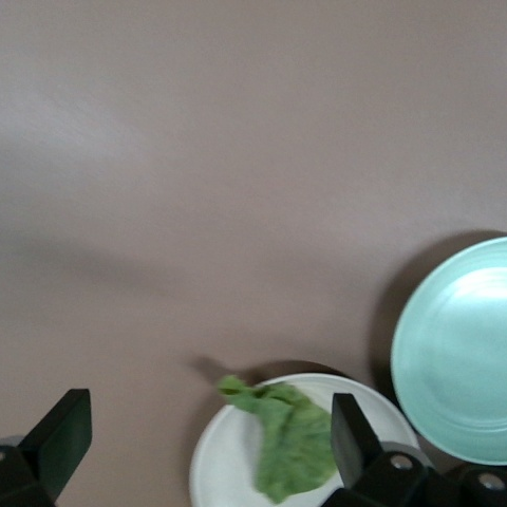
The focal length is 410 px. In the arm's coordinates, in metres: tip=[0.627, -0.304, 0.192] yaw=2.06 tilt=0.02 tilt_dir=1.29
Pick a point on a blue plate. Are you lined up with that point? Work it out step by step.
Blue plate: pixel (482, 349)
Where the gripper would land: (223, 307)
Error right in the image ~ 0.224 m
Error up in the image ~ -0.040 m
Image right, in the arm's axes = (cos(yaw), sin(yaw)) = (cos(2.06), sin(2.06)) = (-0.470, 0.883)
Image up, in the arm's axes = (-sin(yaw), cos(yaw)) = (-0.883, -0.470)
Move = error right * image right + error up * image up = 0.224 * (-0.470, 0.883) + (-0.040) * (-0.883, -0.470) = (-0.070, 0.217) m
Target = tip + move = (0.627, -0.304) + (-0.070, 0.217) = (0.557, -0.087) m
Distance to move = sqrt((-0.070)**2 + 0.217**2) = 0.228 m
Lined up (within 0.02 m)? 0.228 >= 0.02, so no
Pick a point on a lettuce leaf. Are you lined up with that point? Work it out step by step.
Lettuce leaf: pixel (296, 464)
Where the gripper would land: (223, 307)
Error right in the image ~ 0.062 m
Error up in the image ~ -0.142 m
Image right, in the arm's axes = (cos(yaw), sin(yaw)) = (cos(2.06), sin(2.06)) = (-0.470, 0.883)
Image up, in the arm's axes = (-sin(yaw), cos(yaw)) = (-0.883, -0.470)
Move = error right * image right + error up * image up = 0.062 * (-0.470, 0.883) + (-0.142) * (-0.883, -0.470) = (0.096, 0.121) m
Target = tip + move = (0.627, -0.304) + (0.096, 0.121) = (0.723, -0.183) m
Distance to move = sqrt(0.096**2 + 0.121**2) = 0.154 m
Lined up (within 0.02 m)? 0.154 >= 0.02, so no
